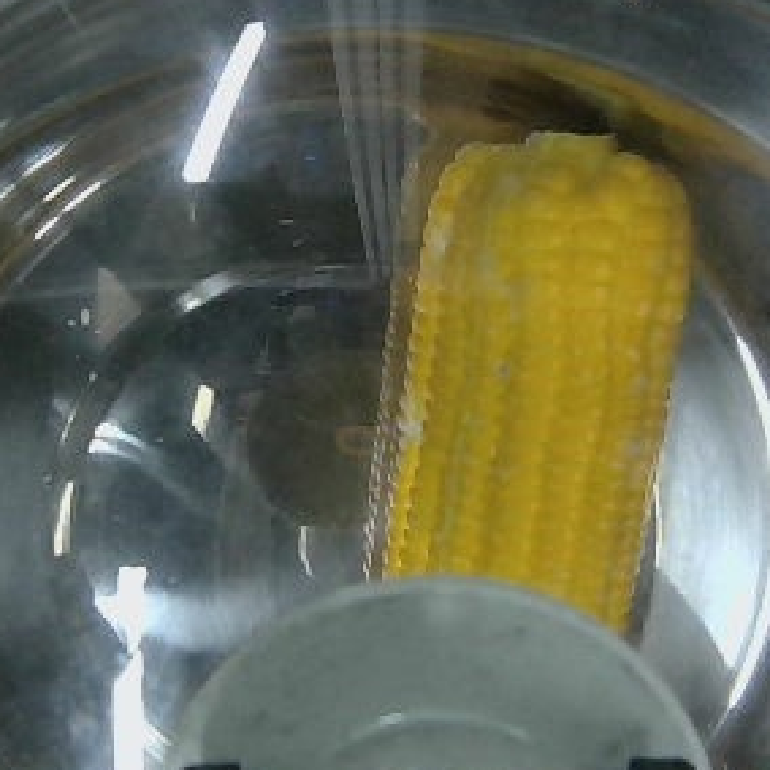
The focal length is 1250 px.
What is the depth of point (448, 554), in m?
0.233
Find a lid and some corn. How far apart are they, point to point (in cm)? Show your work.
Lid: at (1, 405), depth ≈ 24.1 cm
Corn: at (549, 288), depth ≈ 22.0 cm
Gap across the image ≈ 10.4 cm
Depth gap = 24.1 - 22.0 = 2.1 cm
Straight-line distance = √(gap across the image² + depth gap²) = √(10.4² + 2.1²) = 10.6 cm
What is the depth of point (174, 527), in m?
0.269
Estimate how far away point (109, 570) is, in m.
0.270
